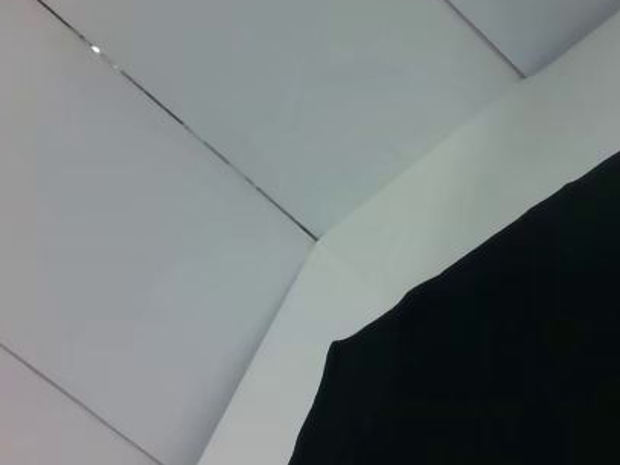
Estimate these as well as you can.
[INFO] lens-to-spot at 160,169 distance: 46.3 in
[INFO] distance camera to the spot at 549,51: 38.9 in
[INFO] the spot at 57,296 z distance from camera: 41.6 in
